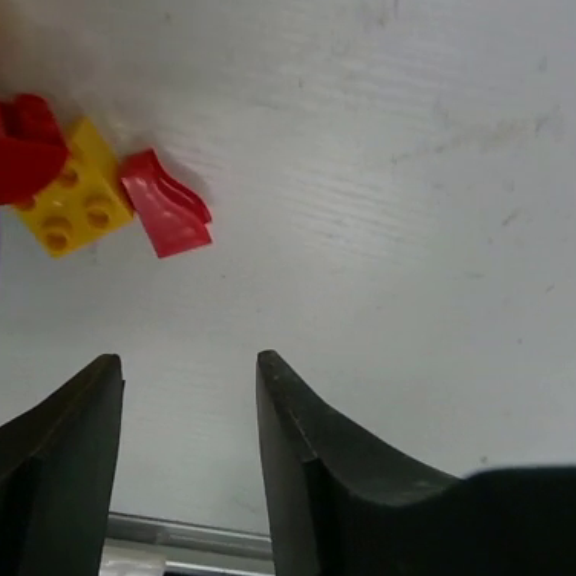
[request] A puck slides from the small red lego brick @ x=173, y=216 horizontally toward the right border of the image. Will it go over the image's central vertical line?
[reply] Yes.
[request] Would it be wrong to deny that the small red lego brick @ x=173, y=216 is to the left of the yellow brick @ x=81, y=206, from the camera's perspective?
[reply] No.
